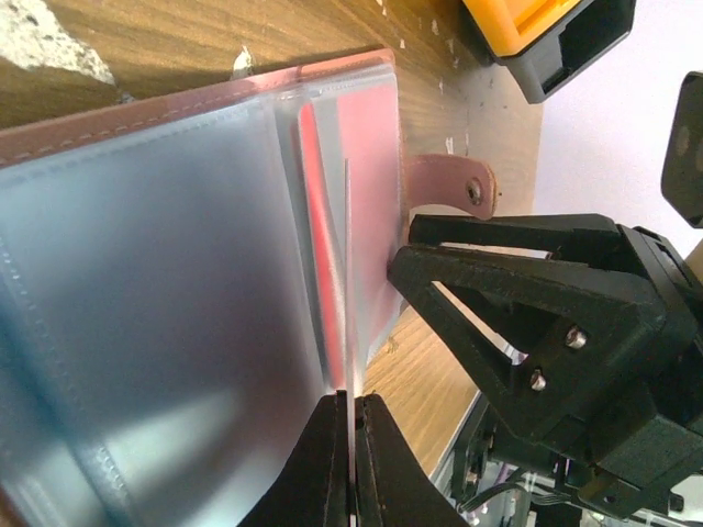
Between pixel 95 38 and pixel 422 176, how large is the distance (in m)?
0.125

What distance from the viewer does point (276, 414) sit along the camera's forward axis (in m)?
0.106

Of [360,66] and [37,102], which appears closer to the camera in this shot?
[37,102]

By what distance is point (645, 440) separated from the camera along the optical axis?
4.81 inches

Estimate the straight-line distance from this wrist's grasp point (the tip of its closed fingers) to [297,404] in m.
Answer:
0.023

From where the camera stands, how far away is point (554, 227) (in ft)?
0.546

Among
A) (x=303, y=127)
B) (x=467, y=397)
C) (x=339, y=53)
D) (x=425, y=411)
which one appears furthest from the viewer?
(x=467, y=397)

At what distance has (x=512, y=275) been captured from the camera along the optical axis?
13.5 cm

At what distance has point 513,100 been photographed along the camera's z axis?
1.226 feet

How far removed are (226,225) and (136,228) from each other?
0.065 ft

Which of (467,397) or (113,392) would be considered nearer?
(113,392)

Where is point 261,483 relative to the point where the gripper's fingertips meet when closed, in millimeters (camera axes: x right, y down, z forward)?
(-22, 18, 9)

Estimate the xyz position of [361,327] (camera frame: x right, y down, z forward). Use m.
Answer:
(0.004, 0.019, 0.138)

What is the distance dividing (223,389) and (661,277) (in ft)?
0.459

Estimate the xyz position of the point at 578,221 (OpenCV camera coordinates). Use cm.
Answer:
(9.1, -1.9, 17.0)

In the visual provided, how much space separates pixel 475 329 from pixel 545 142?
0.553 m

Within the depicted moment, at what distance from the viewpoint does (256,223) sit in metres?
0.092

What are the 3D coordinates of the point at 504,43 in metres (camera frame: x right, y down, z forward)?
(0.064, -0.093, 0.176)

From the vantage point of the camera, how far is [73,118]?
2.54 inches

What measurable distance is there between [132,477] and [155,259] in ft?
0.120

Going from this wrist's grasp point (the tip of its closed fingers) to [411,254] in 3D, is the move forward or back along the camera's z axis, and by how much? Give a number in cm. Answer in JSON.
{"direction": "forward", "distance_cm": 5.7}

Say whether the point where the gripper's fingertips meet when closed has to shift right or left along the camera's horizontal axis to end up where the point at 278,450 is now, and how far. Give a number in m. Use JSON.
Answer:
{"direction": "left", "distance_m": 0.019}

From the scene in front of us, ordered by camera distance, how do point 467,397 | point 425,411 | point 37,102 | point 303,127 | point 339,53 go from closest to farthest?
point 37,102 → point 303,127 → point 339,53 → point 425,411 → point 467,397

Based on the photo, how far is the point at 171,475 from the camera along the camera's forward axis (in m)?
0.079

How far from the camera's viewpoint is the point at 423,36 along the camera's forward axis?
0.180 metres

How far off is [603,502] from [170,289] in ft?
0.474

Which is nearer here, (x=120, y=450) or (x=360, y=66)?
(x=120, y=450)
